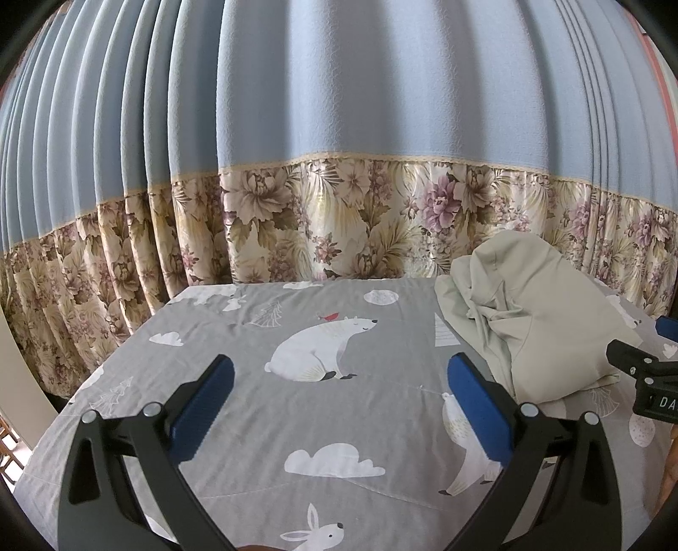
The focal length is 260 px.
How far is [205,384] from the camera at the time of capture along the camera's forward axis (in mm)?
82

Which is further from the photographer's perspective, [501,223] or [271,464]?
[501,223]

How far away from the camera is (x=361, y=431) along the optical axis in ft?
0.681

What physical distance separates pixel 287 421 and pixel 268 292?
1.022ft

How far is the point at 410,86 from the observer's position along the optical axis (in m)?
0.446

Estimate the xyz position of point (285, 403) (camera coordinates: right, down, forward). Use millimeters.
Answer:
(-56, 129, 243)

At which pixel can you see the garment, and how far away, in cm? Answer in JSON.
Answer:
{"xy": [529, 322], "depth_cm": 20.8}

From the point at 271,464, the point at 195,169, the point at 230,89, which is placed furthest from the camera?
the point at 195,169

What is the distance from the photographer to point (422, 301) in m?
0.423

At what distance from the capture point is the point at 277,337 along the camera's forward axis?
0.356 metres

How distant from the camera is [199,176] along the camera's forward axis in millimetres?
499

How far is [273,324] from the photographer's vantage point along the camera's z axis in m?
0.386

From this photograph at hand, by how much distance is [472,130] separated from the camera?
480mm

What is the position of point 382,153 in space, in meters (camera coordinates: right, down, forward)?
(0.093, -0.274, 0.522)

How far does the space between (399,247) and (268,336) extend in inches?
15.92

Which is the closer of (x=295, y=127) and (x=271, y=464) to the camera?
(x=271, y=464)

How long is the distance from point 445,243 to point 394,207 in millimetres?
146

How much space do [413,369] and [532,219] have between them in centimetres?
51.8
